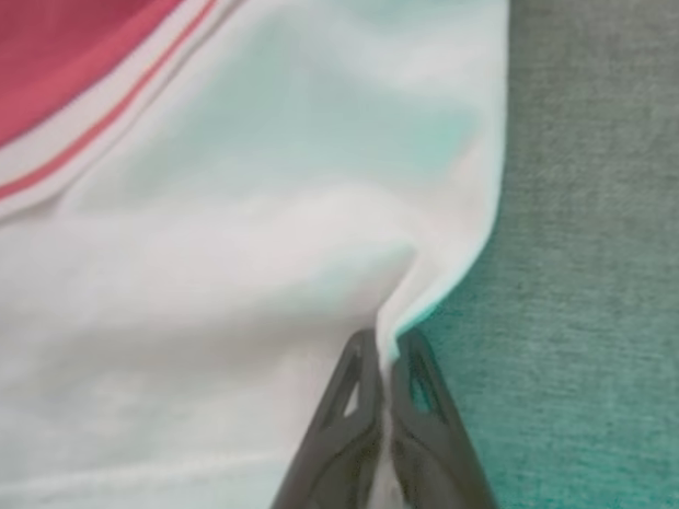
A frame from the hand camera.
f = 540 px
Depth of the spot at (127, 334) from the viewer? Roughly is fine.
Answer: 10cm
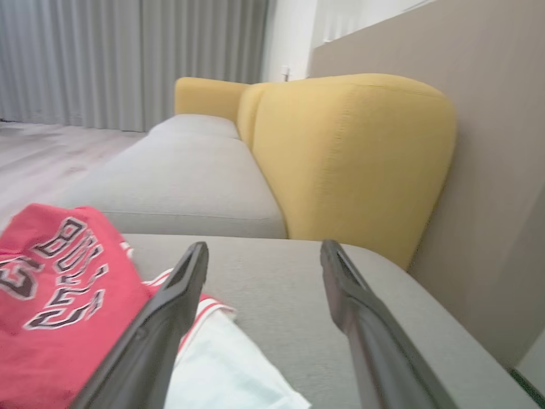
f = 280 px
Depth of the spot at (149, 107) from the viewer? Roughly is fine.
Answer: 352cm
